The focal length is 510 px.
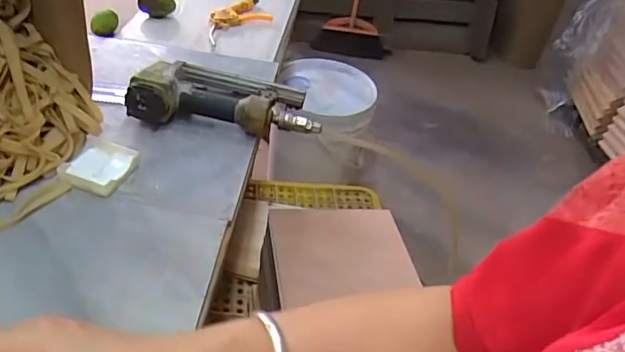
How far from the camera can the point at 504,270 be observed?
32.2 centimetres

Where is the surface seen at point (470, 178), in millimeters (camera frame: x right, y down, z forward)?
(523, 8, 1773)

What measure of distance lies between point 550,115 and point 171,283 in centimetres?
205.1

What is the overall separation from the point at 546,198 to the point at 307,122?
1.24 m

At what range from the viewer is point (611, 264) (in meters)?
0.26

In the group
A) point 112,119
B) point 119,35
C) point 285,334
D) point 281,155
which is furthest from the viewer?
point 281,155

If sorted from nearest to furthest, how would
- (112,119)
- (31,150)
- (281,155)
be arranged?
(31,150)
(112,119)
(281,155)

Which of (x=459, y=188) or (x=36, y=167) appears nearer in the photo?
(x=36, y=167)

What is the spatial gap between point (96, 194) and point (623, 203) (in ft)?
1.65

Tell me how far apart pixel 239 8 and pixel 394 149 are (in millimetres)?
983

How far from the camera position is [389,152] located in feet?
5.93

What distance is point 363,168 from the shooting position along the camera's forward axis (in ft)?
5.26

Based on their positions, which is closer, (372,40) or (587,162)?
(587,162)

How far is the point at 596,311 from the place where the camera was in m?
0.26

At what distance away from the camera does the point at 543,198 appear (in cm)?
167.3

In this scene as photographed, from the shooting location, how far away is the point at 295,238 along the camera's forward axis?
2.190ft

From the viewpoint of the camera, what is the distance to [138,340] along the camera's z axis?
11.28 inches

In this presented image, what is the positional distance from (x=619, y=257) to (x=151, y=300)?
1.275 ft

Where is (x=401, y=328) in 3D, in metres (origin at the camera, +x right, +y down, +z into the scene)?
(0.059, 0.104, 0.358)

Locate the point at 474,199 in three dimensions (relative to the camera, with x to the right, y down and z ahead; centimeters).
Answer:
(50.3, 7.3, 167.2)

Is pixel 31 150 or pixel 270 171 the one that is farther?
pixel 270 171

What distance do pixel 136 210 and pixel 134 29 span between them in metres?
0.54

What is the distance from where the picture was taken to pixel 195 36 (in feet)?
3.05
